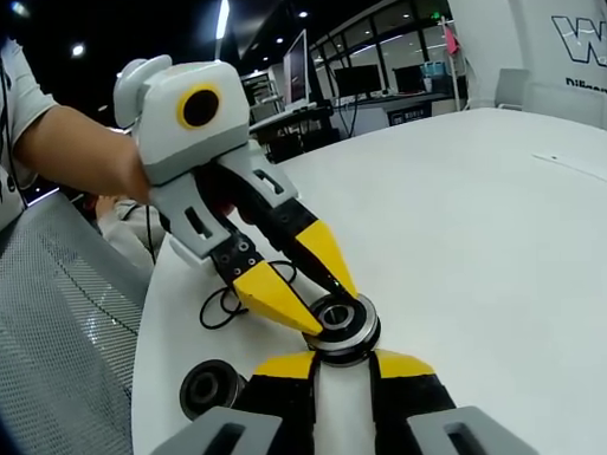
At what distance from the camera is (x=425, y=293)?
0.139 m

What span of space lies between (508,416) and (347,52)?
5.187m

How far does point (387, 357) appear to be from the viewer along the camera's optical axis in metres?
0.089

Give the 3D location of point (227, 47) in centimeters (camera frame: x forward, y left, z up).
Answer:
(341.9, 143.5, 311.8)

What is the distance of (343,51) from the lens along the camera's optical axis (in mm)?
3958

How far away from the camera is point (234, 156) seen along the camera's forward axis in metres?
0.165

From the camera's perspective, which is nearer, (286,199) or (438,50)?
(286,199)

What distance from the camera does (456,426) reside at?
0.140ft

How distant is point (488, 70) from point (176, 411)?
8.764ft

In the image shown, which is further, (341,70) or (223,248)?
(341,70)

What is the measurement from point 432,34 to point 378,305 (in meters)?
3.868

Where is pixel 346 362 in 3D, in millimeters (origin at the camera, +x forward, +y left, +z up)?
(113, -20, -69)

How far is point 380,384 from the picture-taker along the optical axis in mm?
73

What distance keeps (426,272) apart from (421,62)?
12.803 ft

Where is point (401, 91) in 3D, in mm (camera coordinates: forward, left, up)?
(2791, -1241, 1829)

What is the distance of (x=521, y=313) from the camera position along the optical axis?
3.73 inches

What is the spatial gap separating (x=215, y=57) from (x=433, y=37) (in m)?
3.570

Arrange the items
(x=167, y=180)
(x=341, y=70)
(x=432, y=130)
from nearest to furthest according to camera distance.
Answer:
(x=167, y=180)
(x=432, y=130)
(x=341, y=70)

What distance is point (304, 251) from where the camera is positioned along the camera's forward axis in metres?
0.137

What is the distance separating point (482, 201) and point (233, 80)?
0.789ft

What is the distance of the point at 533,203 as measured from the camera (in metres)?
0.169

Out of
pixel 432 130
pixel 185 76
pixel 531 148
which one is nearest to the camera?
pixel 185 76
